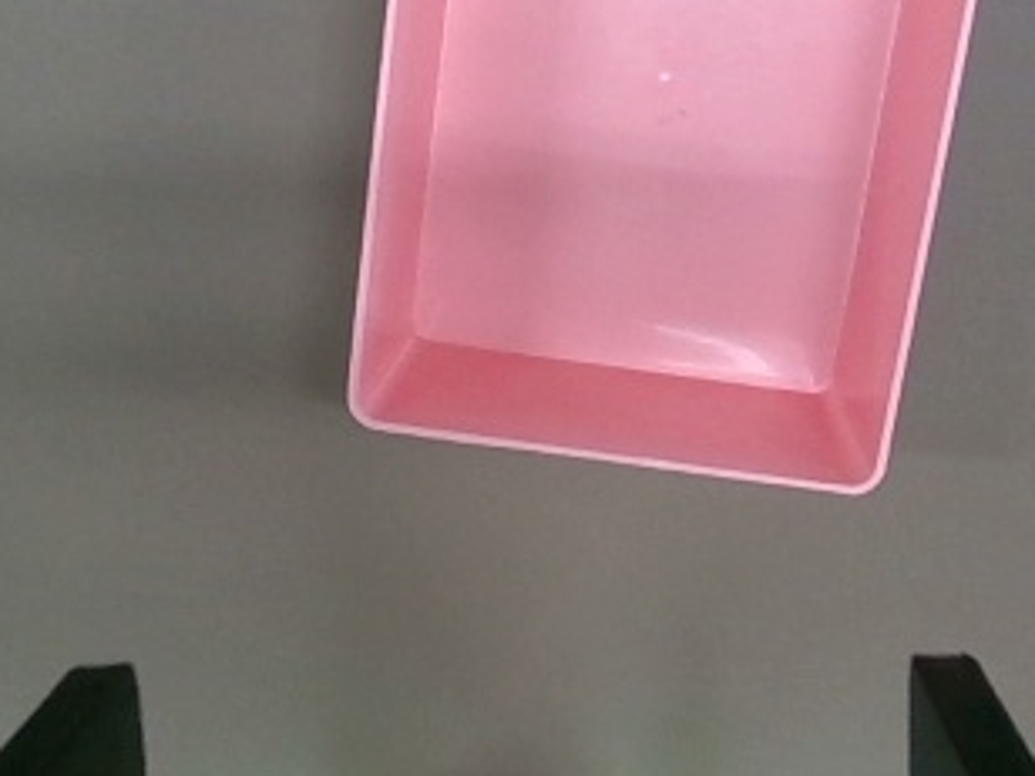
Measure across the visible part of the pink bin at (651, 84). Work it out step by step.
Actual size ≈ 24.6 cm
Endpoints: (385, 47), (947, 126)
Apparent size = √((947 - 385)² + (126 - 47)²) = 568 px
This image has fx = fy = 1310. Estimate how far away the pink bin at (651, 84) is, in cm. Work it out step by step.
Distance = focal length · actual size / apparent size = 1310 · 24.6 / 568 = 56.7 cm
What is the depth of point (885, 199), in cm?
62.3
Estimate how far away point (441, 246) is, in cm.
66.6
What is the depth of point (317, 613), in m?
0.712
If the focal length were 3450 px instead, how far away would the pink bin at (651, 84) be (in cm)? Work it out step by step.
Distance = focal length · actual size / apparent size = 3450 · 24.6 / 568 = 149.4 cm
